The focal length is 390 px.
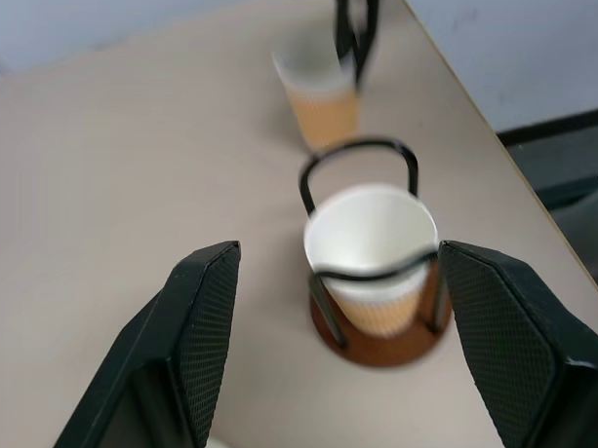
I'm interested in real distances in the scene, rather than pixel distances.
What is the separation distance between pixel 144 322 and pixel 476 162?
34.8cm

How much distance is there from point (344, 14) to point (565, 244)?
0.25 metres

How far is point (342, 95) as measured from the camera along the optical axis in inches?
12.81

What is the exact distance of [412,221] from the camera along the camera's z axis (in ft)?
0.75

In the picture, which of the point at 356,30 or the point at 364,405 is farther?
the point at 356,30

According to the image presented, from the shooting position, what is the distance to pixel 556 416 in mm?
61

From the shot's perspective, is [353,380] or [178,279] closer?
[178,279]

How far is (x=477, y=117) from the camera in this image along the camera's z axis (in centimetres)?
37.6

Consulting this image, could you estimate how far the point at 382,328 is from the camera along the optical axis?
25.7 cm

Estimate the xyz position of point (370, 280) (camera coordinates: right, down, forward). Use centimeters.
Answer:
(3.6, 2.9, 19.5)

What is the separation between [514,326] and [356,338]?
0.722ft

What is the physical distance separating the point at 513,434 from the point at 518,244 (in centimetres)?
26.6

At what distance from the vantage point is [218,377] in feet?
0.26

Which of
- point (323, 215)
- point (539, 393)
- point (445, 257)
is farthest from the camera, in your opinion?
point (323, 215)

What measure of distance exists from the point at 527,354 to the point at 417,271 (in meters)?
0.14

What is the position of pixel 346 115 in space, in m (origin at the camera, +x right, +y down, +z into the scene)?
(0.043, -0.098, 0.347)

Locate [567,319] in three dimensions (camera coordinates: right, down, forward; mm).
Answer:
(45, 16, 63)

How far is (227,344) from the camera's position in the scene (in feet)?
0.29

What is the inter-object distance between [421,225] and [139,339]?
7.31 inches

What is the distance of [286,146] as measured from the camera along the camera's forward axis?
0.40 meters

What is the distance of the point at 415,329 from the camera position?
0.27m

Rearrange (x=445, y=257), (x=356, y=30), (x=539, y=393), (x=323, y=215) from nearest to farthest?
(x=539, y=393)
(x=445, y=257)
(x=323, y=215)
(x=356, y=30)

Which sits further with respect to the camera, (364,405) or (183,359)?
(364,405)
